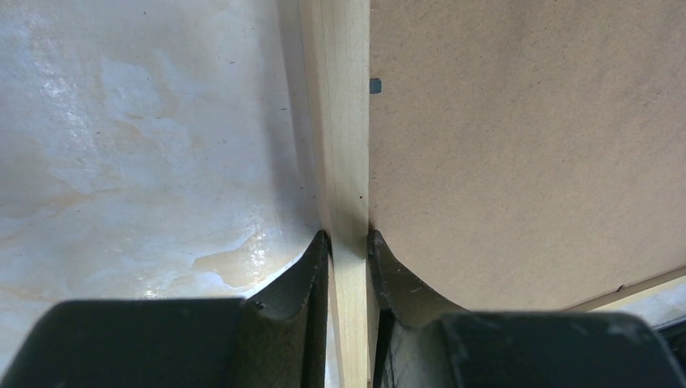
Give me the depth of the spot at (518, 107).
A. 296 mm B. 138 mm C. 1367 mm D. 636 mm
B. 138 mm
how much behind the spot at (8, 135) is the spot at (484, 239)
A. 30 mm B. 64 mm C. 94 mm D. 44 mm
C. 94 mm
From the camera's point of view, is the spot at (150, 250) more than 100 mm away?
A. No B. Yes
B. Yes
From where this photo was taken, how far away is the spot at (85, 36)?
A. 845 mm B. 84 mm C. 181 mm D. 391 mm
B. 84 mm
Is the spot at (224, 254) more than 68 mm from where the picture was taken?
A. Yes B. No
A. Yes
Camera distance of the spot at (20, 303)?
A. 122 mm B. 220 mm
A. 122 mm
distance from the spot at (484, 239) to the spot at (85, 36)?
A. 367 mm B. 89 mm C. 180 mm D. 44 mm
C. 180 mm
